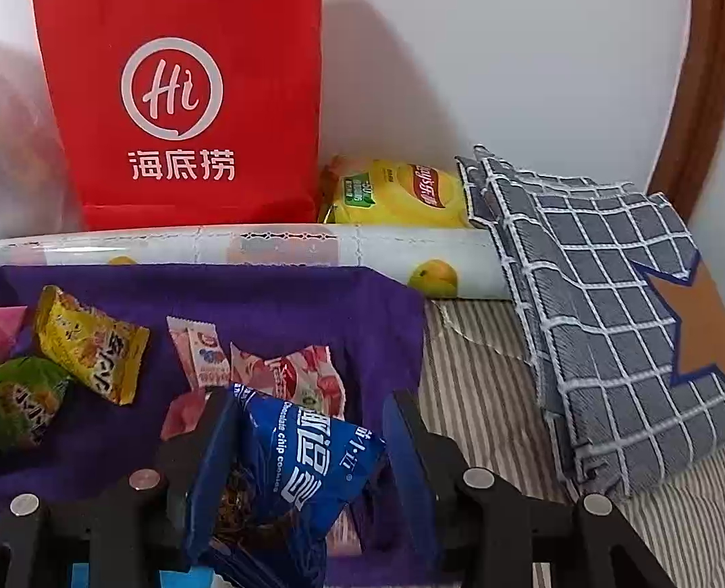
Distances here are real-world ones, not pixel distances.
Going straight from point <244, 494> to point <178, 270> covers 9 in.
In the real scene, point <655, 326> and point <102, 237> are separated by 19 in, point to point.
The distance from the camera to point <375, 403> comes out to 9 in.
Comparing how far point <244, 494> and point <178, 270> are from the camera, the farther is point <178, 270>.
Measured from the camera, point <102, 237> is 11 in away.
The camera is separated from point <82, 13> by 8 in.
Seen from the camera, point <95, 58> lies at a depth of 9 in.
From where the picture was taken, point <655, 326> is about 12 in away.
